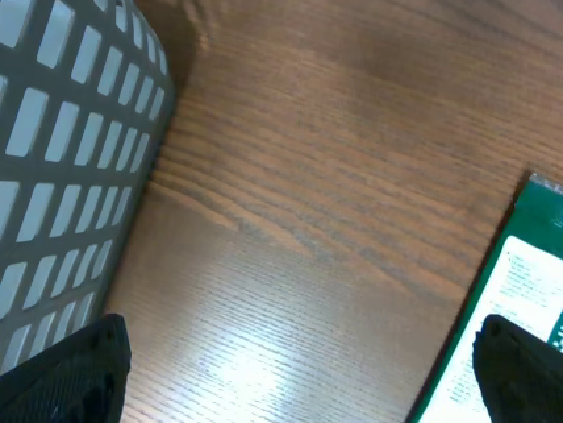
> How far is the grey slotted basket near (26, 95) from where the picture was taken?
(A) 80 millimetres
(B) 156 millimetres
(B)
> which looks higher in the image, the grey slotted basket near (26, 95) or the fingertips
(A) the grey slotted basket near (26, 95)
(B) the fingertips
(A)
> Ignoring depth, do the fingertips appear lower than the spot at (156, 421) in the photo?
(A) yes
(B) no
(B)
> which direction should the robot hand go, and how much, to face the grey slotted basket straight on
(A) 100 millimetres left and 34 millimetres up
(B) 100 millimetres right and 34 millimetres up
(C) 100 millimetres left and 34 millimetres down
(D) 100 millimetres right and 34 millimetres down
(A)
